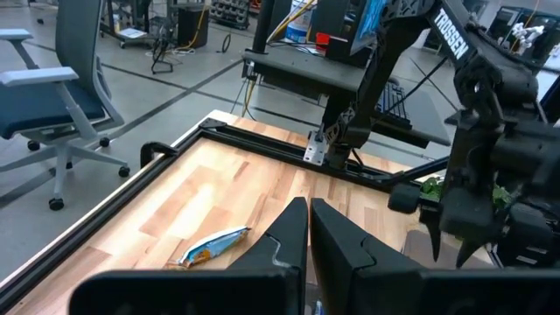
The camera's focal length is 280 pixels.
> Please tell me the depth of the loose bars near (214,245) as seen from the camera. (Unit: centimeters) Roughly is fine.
45
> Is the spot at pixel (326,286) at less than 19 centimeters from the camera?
yep
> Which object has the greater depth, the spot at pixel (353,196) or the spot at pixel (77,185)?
spot at pixel (77,185)
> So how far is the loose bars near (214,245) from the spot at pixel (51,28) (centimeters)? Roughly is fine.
452
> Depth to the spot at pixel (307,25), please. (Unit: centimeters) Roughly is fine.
127
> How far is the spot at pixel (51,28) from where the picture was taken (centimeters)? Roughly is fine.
352
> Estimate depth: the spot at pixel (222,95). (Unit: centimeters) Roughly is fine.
306
